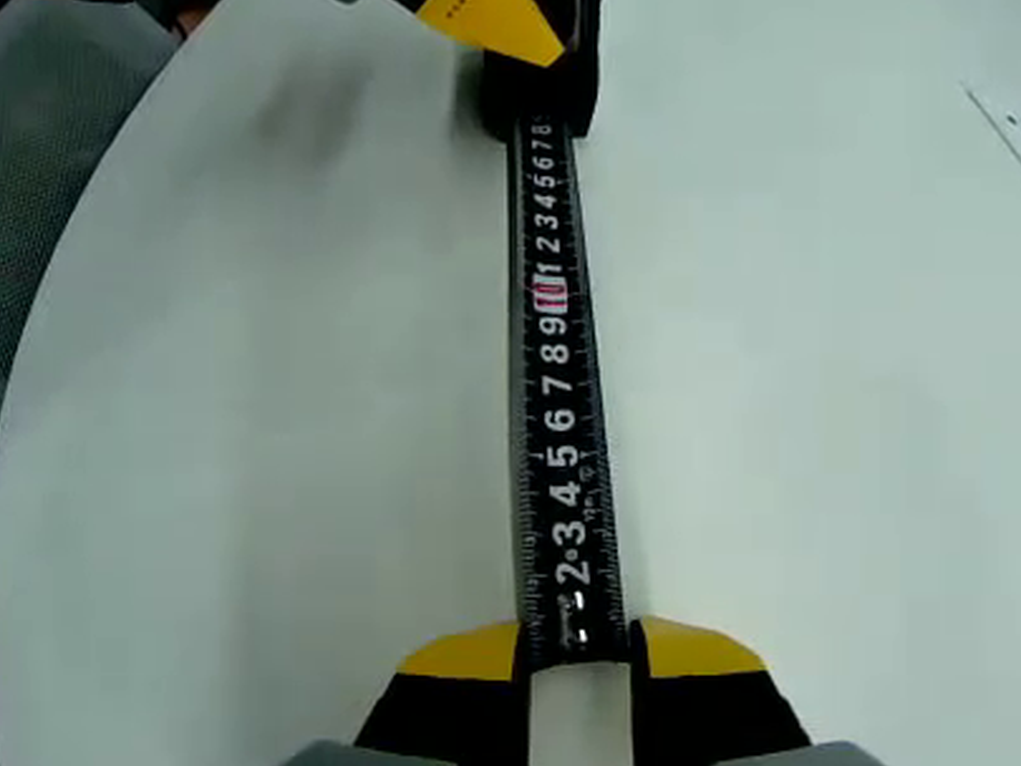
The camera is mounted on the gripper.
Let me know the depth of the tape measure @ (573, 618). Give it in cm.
11.0 centimetres
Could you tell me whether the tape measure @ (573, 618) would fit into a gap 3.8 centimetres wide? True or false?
true
